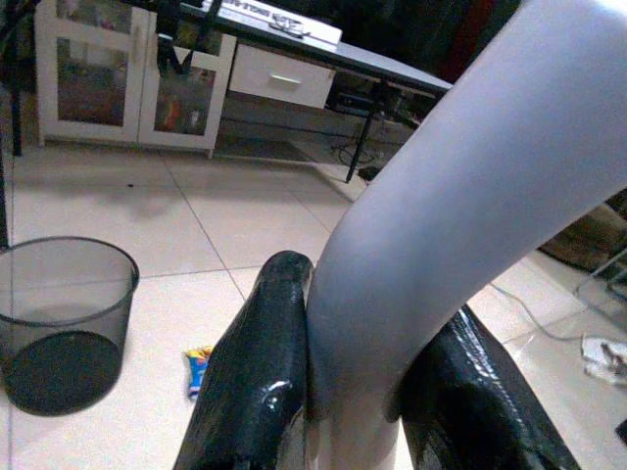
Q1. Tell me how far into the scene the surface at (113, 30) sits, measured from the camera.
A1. 1.320 metres.

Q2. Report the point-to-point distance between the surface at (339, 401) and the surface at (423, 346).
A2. 0.017 metres.

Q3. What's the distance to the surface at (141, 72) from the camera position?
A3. 1.423 metres.

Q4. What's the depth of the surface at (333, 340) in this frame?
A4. 0.063 metres.

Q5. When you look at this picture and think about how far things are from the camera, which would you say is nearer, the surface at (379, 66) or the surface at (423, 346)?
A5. The surface at (423, 346).

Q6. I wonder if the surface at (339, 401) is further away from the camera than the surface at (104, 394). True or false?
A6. False.

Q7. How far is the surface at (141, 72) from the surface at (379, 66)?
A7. 0.853 metres.

